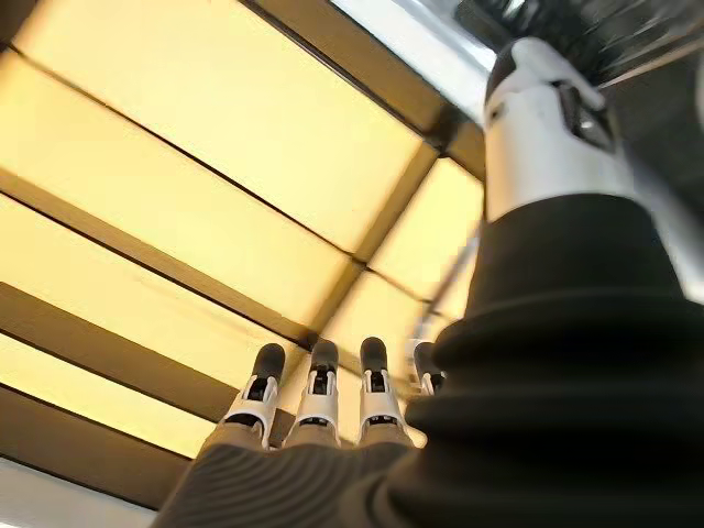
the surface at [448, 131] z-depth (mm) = 557
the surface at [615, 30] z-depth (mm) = 412
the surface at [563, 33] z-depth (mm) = 410
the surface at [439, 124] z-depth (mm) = 553
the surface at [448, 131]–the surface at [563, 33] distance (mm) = 186
